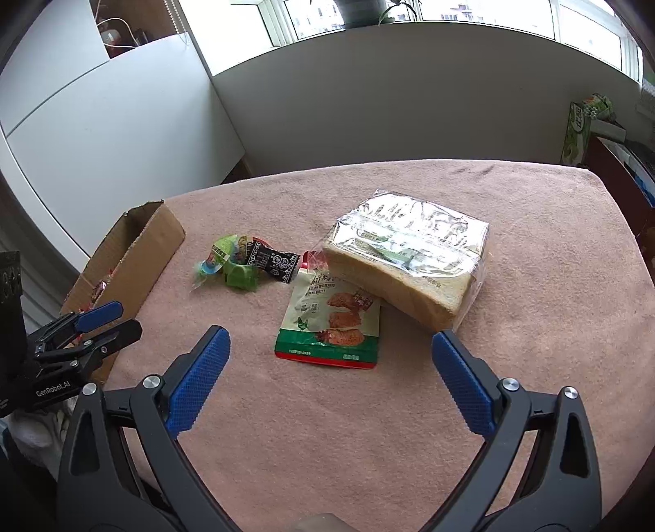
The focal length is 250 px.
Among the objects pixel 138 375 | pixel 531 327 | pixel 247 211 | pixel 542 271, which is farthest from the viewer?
pixel 247 211

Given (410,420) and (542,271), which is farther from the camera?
(542,271)

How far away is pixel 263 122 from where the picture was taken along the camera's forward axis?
2.312 feet

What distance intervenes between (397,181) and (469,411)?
0.25 m

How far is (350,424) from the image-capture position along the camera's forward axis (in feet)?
0.43

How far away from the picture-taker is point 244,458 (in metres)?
0.13

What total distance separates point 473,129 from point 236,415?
806 millimetres

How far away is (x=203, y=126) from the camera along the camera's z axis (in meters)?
0.61

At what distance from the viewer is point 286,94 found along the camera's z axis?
0.62m

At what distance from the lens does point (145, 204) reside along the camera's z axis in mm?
309

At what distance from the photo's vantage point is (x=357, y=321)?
0.562 feet

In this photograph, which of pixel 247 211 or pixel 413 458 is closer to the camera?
pixel 413 458

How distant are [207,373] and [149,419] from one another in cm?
3.8

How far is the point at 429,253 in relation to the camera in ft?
0.49

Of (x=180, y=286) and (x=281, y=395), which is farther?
(x=180, y=286)

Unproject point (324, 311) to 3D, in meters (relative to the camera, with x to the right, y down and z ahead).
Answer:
(-0.004, 0.038, 0.181)

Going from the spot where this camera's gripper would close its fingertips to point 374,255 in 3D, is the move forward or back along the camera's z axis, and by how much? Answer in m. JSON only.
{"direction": "forward", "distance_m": 0.032}

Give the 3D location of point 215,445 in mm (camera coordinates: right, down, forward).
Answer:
(-85, 141, 136)

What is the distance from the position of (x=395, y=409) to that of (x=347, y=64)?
718 mm

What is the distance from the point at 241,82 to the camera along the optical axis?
0.60 meters

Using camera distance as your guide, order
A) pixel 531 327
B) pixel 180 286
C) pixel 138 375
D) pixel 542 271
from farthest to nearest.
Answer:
pixel 180 286
pixel 138 375
pixel 542 271
pixel 531 327

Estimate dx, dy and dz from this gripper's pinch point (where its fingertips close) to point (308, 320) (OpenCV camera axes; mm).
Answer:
(-17, 10, 55)

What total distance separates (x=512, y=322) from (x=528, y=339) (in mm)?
19

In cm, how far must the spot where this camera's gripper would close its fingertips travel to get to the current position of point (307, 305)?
6.4

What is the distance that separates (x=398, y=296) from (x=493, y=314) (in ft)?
0.25

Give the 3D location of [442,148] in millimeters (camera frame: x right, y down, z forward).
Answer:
(339, -328, 648)

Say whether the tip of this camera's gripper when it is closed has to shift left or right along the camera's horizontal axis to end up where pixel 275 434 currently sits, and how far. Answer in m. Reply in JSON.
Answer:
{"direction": "left", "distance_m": 0.037}
